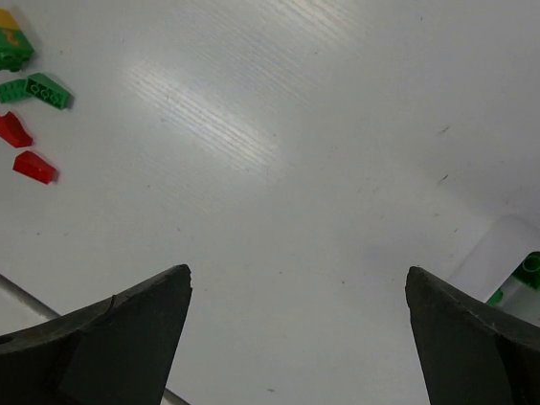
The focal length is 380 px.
Q: If you had to point to where the green brick seen at x=41, y=86 isn't, would you point right or left of centre?
A: right
Q: Could a small leftward step, from the camera's view, help line the gripper up with the red lego seen at x=29, y=163?
A: yes
Q: If you stood opposite the camera facing the lens, which side is the green brick seen at x=41, y=86 on, left or right?
A: right
